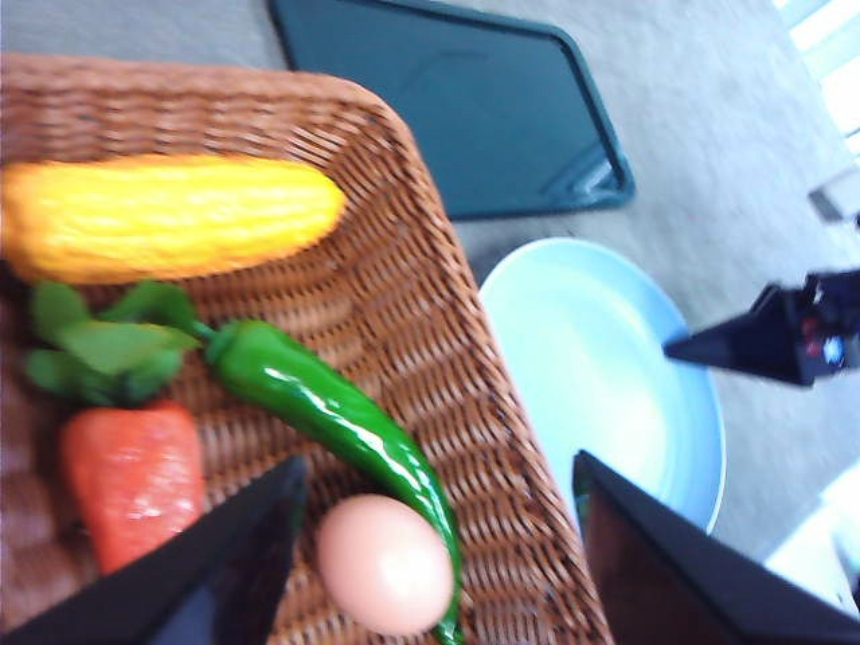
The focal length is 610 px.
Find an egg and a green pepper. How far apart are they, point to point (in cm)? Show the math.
Egg: at (386, 562), depth ≈ 22.4 cm
Green pepper: at (337, 418), depth ≈ 24.3 cm
Gap across the image ≈ 5.4 cm
Depth gap = 24.3 - 22.4 = 1.9 cm
Straight-line distance = √(gap across the image² + depth gap²) = √(5.4² + 1.9²) = 5.7 cm
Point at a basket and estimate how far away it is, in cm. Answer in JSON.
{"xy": [444, 337], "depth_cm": 27.8}
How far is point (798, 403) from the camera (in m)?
0.53
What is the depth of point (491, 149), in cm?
41.6
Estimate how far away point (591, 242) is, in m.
0.41
